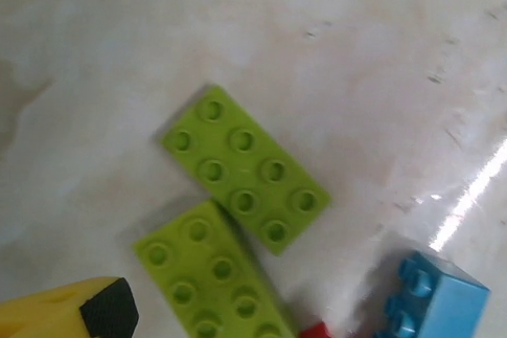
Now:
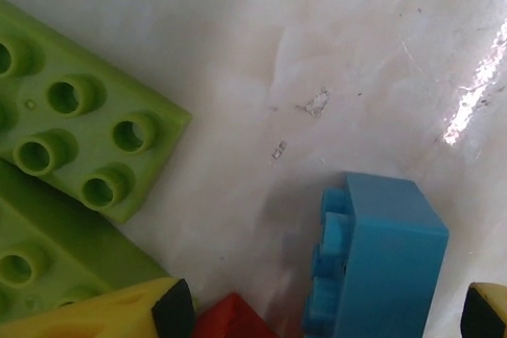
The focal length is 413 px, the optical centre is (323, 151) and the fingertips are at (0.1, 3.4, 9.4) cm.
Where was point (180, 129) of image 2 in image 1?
[323, 204]
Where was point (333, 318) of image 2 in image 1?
[414, 336]
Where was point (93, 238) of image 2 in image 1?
[254, 261]
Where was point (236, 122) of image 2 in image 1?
[356, 206]
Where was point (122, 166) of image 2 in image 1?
[285, 218]
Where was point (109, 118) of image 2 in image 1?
[285, 188]
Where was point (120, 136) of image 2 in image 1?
[290, 200]
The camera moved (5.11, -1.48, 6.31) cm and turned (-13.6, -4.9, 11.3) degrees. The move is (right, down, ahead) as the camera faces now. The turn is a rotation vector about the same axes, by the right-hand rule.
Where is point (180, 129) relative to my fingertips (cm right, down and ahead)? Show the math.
Match in image 1: (323, 204)
Lens distortion: small
Without the rotation = (323, 204) rotated by (13.6, 4.9, -11.3) degrees = (359, 102)
Shift in x = 359 − 180 = 179 px
Pixels from centre = 359 − 323 = 36 px
Depth = (focal length × move right − pixels from centre × move ahead) / shift = (413 × 5.11 − 36 × 6.31) / 179 = (2110.43 − 227.16) / 179 = 1883.27 / 179 = 10.5 cm
Right of the camera = (x − centre x) × depth / focal length = (180 − 323) × 10.5 / 413 = -3.6 cm
Down from the camera = (y − centre y) × depth / focal length = (129 − 151) × 10.5 / 413 = -0.6 cm
From the fingertips = (right, down, depth) − fingertips = (-3.6, -0.6, 10.5) − (0.1, 3.4, 9.4) = (-3.7, -4.0, 1.1) cm
Between the fingers? no
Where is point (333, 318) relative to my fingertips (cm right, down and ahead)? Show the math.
Match in image 1: (414, 336)
Lens distortion: small
Without the rotation = (414, 336) rotated by (13.6, 4.9, -11.3) degrees = (468, 208)
Shift in x = 468 − 333 = 135 px
Pixels from centre = 468 − 323 = 145 px
Depth = (focal length × move right − pixels from centre × move ahead) / shift = (413 × 5.11 − 145 × 6.31) / 135 = (2110.43 − 914.95) / 135 = 1195.48 / 135 = 8.9 cm
Right of the camera = (x − centre x) × depth / focal length = (333 − 323) × 8.9 / 413 = 0.2 cm
Down from the camera = (y − centre y) × depth / focal length = (318 − 151) × 8.9 / 413 = 3.6 cm
From the fingertips = (right, down, depth) − fingertips = (0.2, 3.6, 8.9) − (0.1, 3.4, 9.4) = (0.1, 0.2, -0.5) cm
Between the fingers? yes
